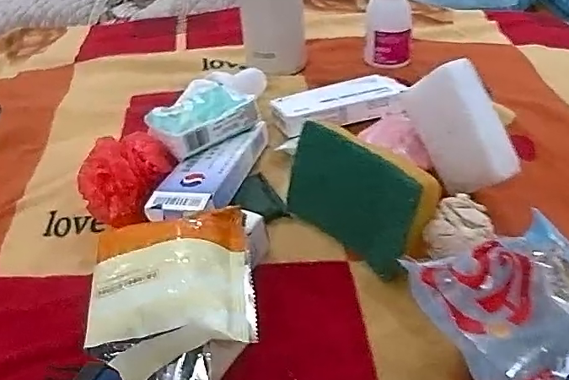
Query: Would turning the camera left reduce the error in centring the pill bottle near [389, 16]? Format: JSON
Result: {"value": "no"}
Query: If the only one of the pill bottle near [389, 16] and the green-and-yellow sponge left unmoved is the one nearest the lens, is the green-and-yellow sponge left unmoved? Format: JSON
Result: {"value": "yes"}
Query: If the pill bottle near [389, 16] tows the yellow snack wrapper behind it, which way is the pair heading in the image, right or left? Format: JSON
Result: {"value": "right"}
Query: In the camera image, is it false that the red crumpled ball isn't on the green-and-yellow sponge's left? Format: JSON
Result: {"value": "yes"}
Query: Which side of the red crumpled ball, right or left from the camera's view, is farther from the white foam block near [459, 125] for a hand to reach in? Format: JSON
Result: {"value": "left"}
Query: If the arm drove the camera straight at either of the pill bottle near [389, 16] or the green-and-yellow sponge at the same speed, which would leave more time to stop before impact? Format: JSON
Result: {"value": "the pill bottle"}
